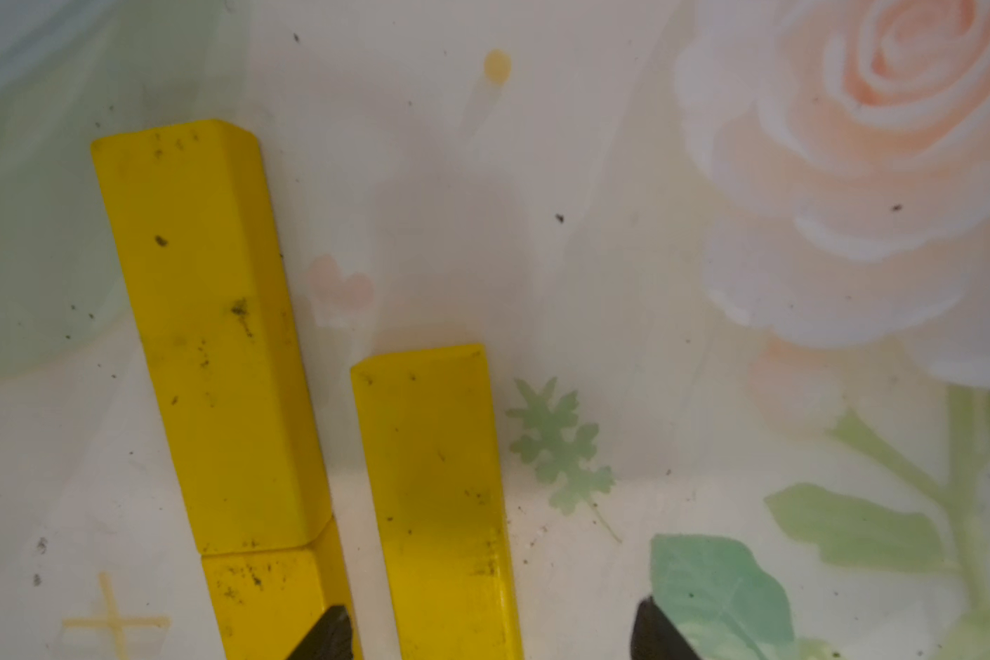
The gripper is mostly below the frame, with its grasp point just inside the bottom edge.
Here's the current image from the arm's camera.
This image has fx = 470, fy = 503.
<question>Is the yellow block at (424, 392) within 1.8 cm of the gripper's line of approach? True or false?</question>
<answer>false</answer>
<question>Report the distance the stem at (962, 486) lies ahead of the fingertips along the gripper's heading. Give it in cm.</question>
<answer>approx. 3.0 cm</answer>
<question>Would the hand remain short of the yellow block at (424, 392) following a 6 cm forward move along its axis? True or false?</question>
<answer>false</answer>
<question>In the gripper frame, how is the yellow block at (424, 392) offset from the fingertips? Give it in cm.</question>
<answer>1.6 cm left, 3.5 cm up, 3.0 cm forward</answer>
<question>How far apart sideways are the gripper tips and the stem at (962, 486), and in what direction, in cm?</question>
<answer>11.7 cm right</answer>
